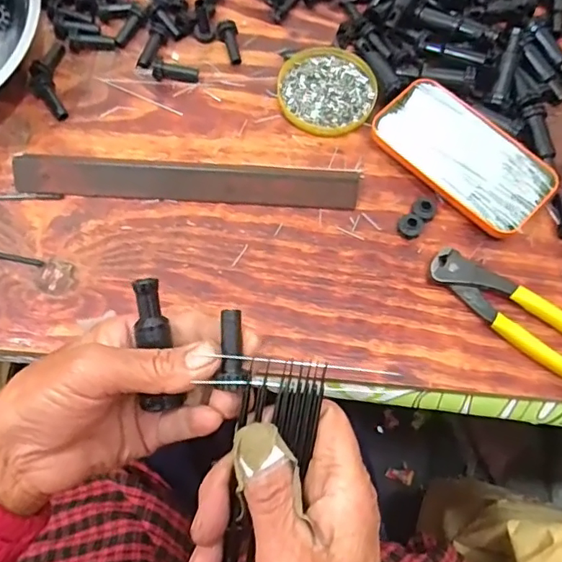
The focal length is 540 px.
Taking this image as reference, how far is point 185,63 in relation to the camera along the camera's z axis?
1.566 ft

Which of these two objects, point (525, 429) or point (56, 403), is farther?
point (525, 429)

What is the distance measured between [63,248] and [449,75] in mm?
347

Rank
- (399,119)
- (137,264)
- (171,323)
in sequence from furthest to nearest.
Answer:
(399,119), (137,264), (171,323)

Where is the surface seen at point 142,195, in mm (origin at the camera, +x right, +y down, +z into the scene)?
(-110, -68, 429)

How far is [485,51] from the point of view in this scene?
46.2cm

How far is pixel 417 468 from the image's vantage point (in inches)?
43.29

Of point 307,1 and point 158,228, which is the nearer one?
point 158,228

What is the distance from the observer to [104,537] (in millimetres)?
477

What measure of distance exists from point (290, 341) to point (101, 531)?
26.0 centimetres

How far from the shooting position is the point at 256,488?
9.44 inches

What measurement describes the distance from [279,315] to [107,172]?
17.3 centimetres

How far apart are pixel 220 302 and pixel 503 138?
26.8cm

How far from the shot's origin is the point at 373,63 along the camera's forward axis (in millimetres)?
473

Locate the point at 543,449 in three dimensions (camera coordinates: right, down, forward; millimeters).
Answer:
(521, 333, 1074)

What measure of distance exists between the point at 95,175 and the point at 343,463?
0.29 metres

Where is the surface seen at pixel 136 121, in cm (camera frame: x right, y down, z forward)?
(-12.3, -13.5, 46.0)

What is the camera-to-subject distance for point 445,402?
41.0cm

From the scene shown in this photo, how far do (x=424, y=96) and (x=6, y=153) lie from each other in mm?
349

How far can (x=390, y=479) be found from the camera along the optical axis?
3.554 feet

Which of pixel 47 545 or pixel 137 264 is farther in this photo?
pixel 47 545

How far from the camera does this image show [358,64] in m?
0.48

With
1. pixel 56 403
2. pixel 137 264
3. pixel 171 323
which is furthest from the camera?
pixel 137 264
